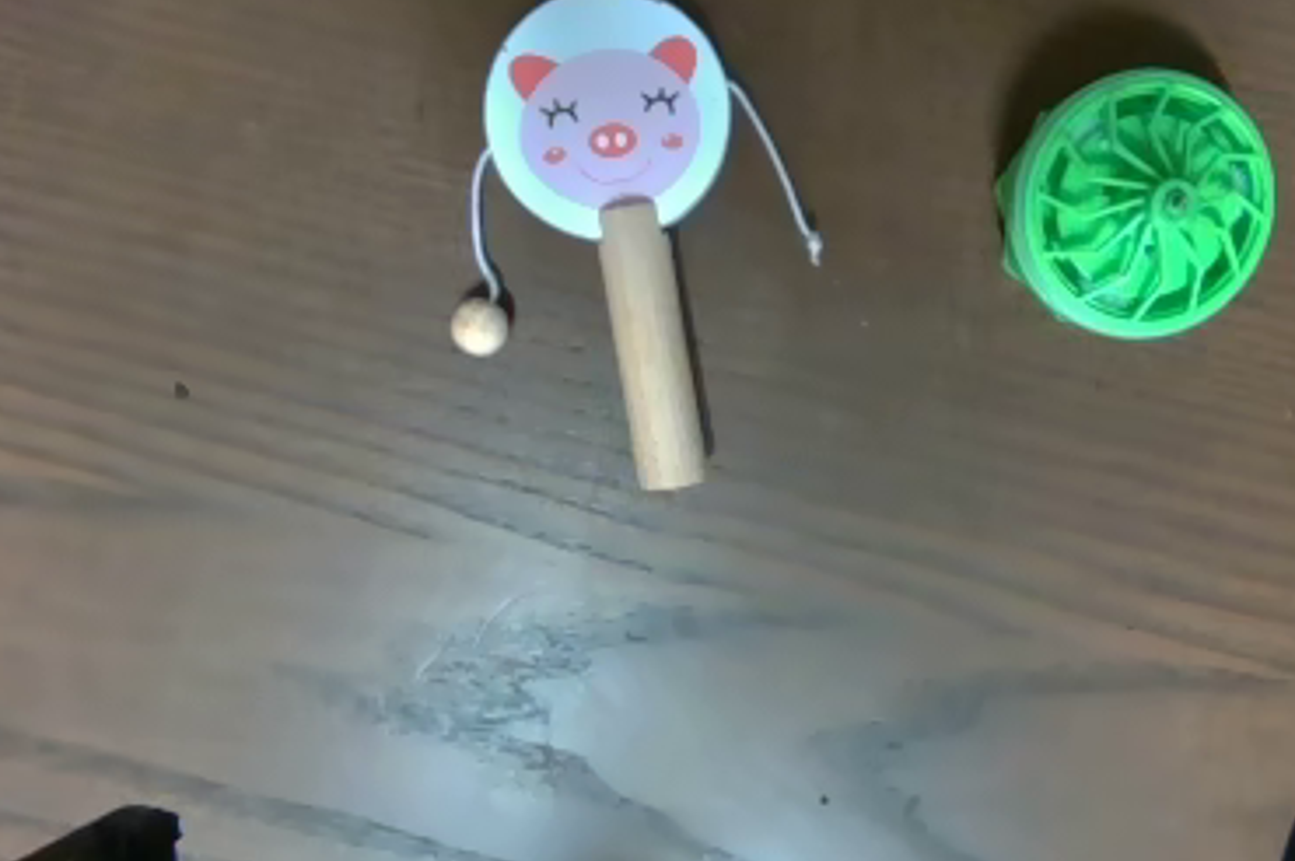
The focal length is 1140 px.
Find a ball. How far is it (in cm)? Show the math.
Location: (1142, 204)
Edge pixels: (1041, 302), (1236, 107)
Size in the image = √((1236 - 1041)² + (302 - 107)²) = 276 px
Real size ≈ 5.1 cm
Distance from the camera = focal length · real size / size in the image = 1140 · 5.1 / 276 = 21.1 cm
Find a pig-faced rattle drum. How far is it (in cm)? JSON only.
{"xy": [610, 141], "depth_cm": 23.0}
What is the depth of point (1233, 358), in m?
0.252
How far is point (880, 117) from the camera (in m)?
0.241
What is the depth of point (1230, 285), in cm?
22.3
